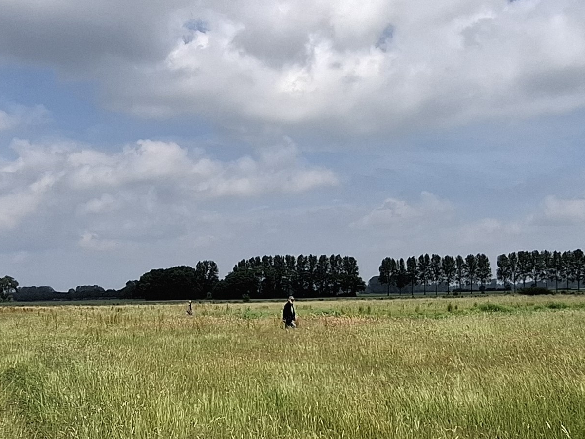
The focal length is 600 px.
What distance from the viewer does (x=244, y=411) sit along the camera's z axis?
25.9 ft

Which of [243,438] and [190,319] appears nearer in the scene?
[243,438]

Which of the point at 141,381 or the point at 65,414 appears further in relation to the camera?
the point at 141,381

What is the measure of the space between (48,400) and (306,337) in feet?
37.7

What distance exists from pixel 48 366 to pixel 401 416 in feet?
24.2

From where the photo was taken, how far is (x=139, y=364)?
1233cm

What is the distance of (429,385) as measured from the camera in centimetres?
967

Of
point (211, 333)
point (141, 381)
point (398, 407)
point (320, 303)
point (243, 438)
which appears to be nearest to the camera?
point (243, 438)

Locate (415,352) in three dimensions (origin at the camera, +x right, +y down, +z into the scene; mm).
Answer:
(2807, 3086, 14438)

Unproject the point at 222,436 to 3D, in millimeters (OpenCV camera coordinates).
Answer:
(-771, 2388, 6558)

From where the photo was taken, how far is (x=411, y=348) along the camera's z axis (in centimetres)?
1517

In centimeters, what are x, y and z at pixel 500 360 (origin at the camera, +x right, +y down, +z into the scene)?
(411, 284, 1271)

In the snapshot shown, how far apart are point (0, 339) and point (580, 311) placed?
104ft

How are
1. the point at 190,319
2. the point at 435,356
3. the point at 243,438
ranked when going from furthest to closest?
the point at 190,319 > the point at 435,356 > the point at 243,438

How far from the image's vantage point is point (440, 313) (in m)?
43.6

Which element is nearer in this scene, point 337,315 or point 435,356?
point 435,356

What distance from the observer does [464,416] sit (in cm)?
781

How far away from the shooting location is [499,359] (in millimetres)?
12809

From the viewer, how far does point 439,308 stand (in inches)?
1988

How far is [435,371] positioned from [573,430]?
420cm

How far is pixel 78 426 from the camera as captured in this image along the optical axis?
22.5 ft

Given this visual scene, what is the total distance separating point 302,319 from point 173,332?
840cm

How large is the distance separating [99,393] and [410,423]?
442 centimetres
